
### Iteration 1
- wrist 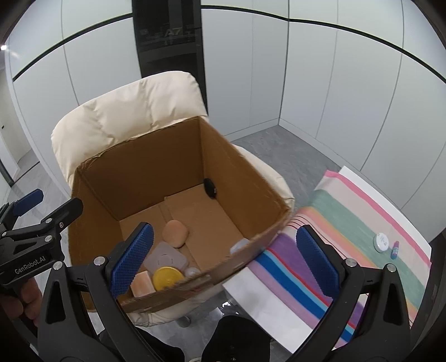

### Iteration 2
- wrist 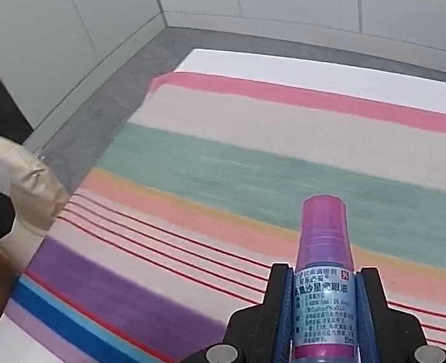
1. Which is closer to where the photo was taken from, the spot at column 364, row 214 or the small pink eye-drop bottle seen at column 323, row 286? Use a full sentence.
It looks like the small pink eye-drop bottle seen at column 323, row 286 is nearer.
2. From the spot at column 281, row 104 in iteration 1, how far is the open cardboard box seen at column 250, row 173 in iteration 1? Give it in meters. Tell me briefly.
Looks like 1.432 m.
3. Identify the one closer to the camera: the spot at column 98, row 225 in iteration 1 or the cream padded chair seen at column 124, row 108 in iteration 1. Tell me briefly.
I'd say the spot at column 98, row 225 in iteration 1.
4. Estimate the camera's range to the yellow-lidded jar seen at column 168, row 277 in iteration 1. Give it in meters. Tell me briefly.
About 0.246 m.
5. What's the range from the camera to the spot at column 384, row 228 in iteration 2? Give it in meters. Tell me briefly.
I'd say 0.352 m.
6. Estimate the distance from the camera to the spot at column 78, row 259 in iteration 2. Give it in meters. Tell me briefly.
Maybe 0.432 m.
